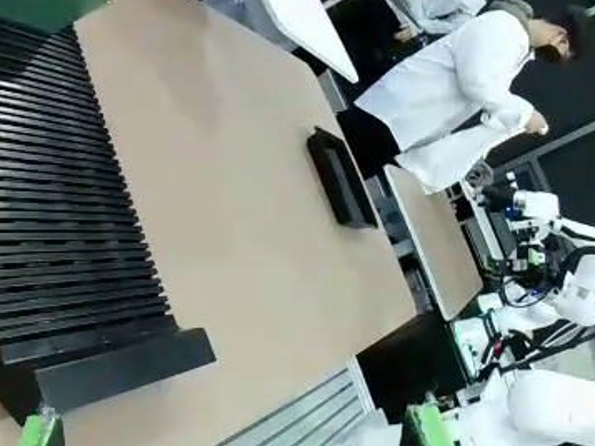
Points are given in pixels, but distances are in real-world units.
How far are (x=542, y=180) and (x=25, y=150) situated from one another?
484.1 cm

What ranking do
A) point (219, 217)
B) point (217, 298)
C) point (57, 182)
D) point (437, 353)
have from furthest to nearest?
point (437, 353), point (219, 217), point (217, 298), point (57, 182)

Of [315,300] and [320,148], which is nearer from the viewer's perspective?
[315,300]

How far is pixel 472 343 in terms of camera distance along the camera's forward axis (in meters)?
2.145

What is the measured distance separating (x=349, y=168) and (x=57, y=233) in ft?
2.628

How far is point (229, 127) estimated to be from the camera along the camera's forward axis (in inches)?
31.02

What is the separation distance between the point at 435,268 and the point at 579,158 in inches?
120.24

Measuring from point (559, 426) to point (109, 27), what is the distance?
2.884 ft

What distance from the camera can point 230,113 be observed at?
0.813 metres

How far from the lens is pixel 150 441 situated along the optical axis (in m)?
0.419

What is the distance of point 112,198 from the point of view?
46.7 centimetres

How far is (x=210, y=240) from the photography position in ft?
2.042

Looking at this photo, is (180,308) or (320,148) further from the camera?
(320,148)

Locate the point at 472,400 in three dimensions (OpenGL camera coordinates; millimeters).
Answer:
(622, -610, -1996)

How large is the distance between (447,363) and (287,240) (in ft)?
4.581

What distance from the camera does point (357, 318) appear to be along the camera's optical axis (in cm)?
90.8

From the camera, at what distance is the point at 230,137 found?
2.563ft

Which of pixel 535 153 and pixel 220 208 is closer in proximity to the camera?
pixel 220 208

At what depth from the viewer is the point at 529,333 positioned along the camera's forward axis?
220.5 centimetres

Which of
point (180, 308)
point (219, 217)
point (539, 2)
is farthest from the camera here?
point (539, 2)

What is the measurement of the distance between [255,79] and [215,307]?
1.648ft

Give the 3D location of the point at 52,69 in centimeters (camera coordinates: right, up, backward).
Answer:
(-20.3, 13.2, -46.7)

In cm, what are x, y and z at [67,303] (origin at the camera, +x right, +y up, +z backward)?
(-15.0, -5.2, -37.3)
